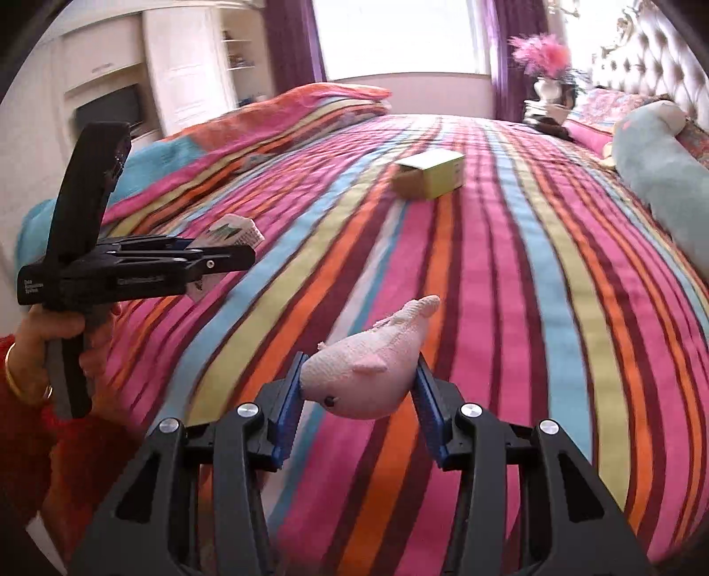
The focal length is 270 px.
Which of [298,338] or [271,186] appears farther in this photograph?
[271,186]

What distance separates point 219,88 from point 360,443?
2.74 meters

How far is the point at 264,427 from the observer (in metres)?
0.07

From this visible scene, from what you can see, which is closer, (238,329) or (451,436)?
(451,436)

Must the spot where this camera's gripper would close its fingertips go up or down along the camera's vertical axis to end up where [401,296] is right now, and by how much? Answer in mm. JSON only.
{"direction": "up", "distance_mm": 31}

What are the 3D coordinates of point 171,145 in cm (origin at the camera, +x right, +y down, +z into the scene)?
(-46.6, -35.7, 47.8)

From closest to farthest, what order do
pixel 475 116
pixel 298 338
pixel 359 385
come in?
pixel 359 385 < pixel 298 338 < pixel 475 116

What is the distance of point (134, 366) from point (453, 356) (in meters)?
0.28

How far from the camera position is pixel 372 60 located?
2.00m

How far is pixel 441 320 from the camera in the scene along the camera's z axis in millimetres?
194

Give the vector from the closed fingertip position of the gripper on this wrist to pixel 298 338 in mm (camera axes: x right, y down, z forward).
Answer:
(-48, 0, 68)

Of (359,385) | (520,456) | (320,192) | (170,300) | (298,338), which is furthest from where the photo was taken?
(320,192)

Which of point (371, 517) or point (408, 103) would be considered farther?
point (408, 103)

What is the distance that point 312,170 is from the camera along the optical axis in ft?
1.65

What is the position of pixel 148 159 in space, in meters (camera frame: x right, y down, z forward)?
(-0.482, -0.298, 0.420)

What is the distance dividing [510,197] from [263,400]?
1.296 feet

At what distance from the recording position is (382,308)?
212 mm

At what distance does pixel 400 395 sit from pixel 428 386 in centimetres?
1.5

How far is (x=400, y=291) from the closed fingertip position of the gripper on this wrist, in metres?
0.10

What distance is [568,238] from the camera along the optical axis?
0.25 metres

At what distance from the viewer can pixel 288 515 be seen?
0.344 feet

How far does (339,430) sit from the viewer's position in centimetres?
14.2

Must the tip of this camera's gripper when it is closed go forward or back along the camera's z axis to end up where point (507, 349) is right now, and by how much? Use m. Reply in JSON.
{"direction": "forward", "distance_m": 0.036}

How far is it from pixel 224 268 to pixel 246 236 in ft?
0.10

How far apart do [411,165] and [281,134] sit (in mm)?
544

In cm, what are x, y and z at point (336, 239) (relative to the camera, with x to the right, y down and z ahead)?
(-2.6, -5.5, 29.5)

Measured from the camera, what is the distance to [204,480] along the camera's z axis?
0.366 feet
